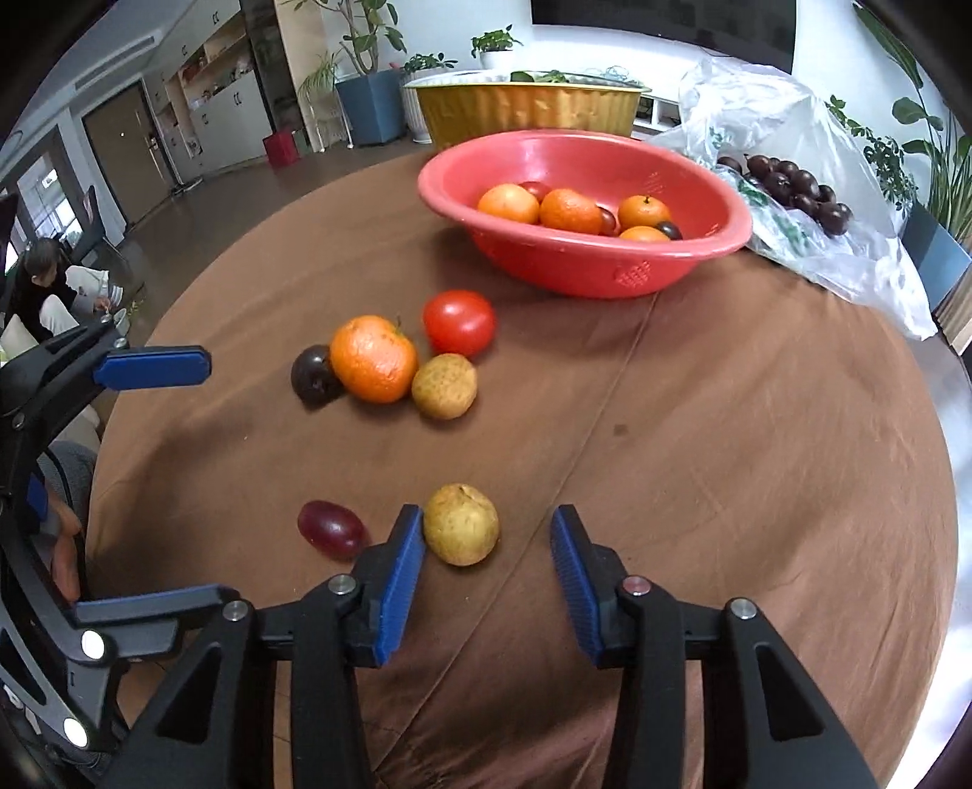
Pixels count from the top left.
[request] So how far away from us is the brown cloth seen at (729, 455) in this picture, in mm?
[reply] 135 mm from the camera.
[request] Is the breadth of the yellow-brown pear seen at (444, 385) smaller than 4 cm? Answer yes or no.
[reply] yes
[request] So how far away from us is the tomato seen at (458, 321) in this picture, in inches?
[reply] About 6.0 in from the camera.
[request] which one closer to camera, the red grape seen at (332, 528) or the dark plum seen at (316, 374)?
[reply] That's the red grape.
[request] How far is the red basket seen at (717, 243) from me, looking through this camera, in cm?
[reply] Its depth is about 12.6 cm.
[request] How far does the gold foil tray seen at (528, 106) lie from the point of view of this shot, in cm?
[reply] 20.9 cm or so.
